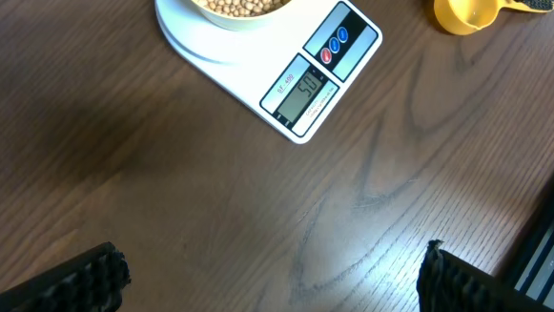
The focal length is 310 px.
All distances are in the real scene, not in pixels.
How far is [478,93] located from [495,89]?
0.021m

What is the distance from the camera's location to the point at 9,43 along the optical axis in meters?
0.312

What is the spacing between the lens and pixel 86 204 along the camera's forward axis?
0.990 feet

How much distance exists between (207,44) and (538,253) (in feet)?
1.285

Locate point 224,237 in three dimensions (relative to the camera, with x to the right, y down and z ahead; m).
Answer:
(-0.052, 0.081, 0.309)

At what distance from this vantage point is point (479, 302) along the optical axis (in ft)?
0.235

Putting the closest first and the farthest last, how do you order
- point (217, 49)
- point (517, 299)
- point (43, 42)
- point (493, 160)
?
point (517, 299) → point (217, 49) → point (43, 42) → point (493, 160)

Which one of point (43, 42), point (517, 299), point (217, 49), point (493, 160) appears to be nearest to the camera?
point (517, 299)

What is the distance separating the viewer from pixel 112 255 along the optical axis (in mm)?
90

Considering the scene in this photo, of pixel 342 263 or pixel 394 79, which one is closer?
pixel 342 263

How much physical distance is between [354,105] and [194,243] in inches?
8.57

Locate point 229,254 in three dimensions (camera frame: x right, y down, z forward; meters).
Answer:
(-0.047, 0.098, 0.308)

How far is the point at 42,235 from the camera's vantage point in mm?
296

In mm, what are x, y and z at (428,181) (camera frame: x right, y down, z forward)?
(162, 28, 331)

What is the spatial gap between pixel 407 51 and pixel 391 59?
2.2 centimetres

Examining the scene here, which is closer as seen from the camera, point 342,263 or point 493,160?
point 342,263

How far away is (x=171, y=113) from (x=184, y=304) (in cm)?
19.1

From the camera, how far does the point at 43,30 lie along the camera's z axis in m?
0.316

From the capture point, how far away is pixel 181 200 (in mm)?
309

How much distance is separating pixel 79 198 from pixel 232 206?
0.150m

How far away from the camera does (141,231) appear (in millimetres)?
303

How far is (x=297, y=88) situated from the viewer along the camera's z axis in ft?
1.014
